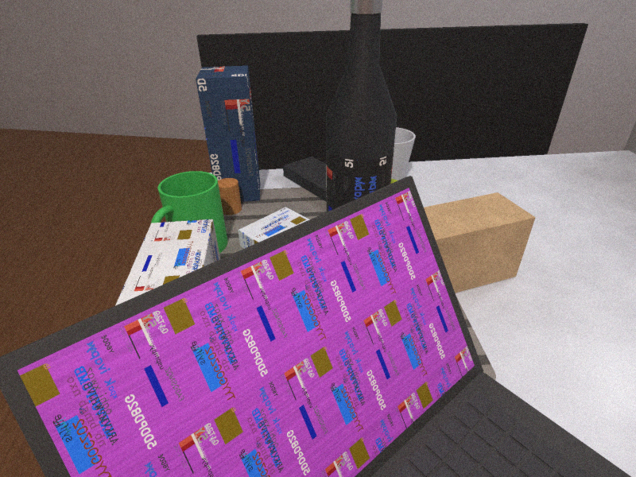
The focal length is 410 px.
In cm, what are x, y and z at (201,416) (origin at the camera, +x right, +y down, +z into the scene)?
(-6.9, 10.6, 24.6)

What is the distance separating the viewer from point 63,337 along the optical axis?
0.214 meters

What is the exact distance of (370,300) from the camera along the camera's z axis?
32.1 centimetres

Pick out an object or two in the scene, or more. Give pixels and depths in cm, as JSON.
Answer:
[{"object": "bottle", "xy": [360, 115], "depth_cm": 41.3}, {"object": "cylinder", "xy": [230, 195], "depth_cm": 62.1}, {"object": "box", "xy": [230, 126], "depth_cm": 60.1}]

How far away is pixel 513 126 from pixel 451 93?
0.199 m

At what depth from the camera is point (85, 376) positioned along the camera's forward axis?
0.217m

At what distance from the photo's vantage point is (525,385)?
38.0cm

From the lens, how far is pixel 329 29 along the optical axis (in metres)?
2.674

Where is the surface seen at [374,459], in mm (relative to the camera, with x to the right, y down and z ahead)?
(42, 164, 307)

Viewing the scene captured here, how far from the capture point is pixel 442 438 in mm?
326

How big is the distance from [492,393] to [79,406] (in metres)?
0.315

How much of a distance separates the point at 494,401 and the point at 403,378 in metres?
0.090

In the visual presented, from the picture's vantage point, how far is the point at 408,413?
1.075 ft

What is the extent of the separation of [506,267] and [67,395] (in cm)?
45.1

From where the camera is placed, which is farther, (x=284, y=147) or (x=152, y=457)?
(x=284, y=147)

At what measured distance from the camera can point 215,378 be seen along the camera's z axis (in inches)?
9.93

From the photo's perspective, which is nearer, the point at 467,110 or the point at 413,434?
the point at 413,434

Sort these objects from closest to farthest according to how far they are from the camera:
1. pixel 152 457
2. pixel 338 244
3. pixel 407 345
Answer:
pixel 152 457 → pixel 338 244 → pixel 407 345
